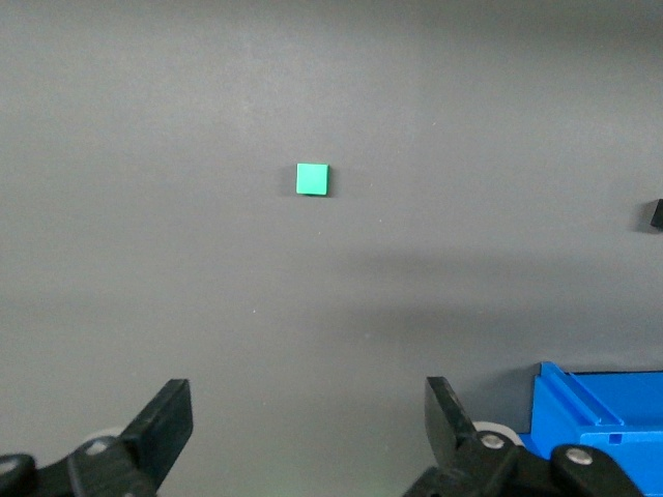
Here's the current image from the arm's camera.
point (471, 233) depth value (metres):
0.521
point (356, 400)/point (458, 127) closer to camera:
point (458, 127)
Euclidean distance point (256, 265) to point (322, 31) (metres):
0.300
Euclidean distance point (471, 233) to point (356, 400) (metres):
0.286
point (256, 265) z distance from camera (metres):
0.539
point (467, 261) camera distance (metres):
0.529
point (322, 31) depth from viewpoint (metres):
0.470
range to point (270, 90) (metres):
0.487
